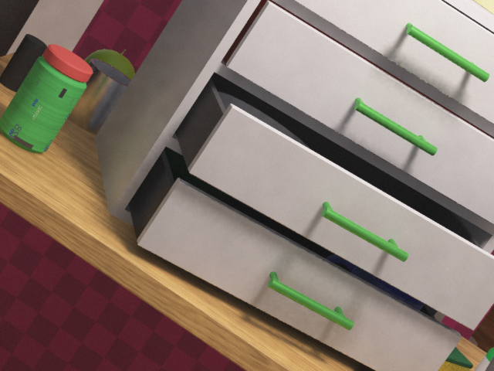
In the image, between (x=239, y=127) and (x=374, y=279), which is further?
(x=374, y=279)

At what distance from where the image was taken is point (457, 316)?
1.635 meters

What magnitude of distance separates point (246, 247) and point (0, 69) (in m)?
0.500

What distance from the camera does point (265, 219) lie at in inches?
72.65

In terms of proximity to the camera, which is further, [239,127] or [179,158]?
[179,158]

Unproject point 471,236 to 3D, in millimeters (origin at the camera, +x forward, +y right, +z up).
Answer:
(1737, 270, -62)

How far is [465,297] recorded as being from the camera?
64.08 inches

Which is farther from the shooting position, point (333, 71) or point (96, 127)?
point (96, 127)

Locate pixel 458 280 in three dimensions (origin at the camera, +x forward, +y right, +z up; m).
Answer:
(1.618, 0.237, -0.107)

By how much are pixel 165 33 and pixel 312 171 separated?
36.3 cm

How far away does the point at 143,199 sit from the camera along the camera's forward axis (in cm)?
161.9

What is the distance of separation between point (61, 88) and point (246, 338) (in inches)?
13.96

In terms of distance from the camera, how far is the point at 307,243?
1.868 metres

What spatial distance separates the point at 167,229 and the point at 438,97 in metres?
0.353

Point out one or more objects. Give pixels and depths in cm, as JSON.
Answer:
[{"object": "cylinder", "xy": [21, 62], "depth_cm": 181.9}]

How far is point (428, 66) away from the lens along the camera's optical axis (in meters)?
1.617

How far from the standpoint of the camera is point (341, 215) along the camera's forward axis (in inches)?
61.57

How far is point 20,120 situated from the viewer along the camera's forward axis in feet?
5.372
